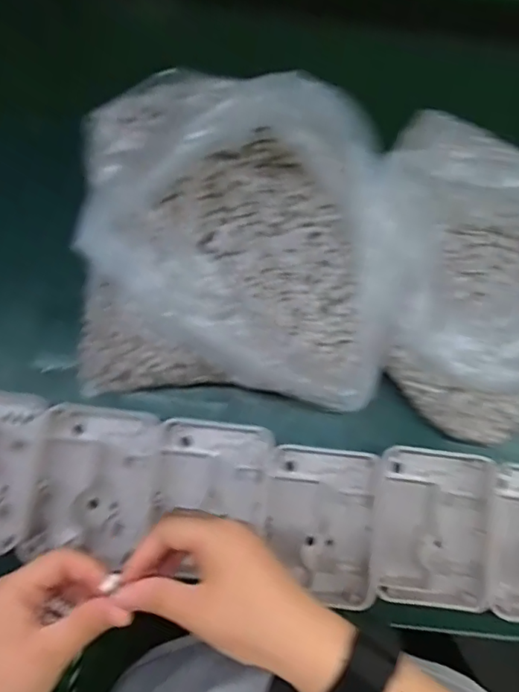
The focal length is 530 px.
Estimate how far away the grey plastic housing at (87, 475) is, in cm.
46.7
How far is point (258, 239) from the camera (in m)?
0.366
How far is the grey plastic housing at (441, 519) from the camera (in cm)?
46.7
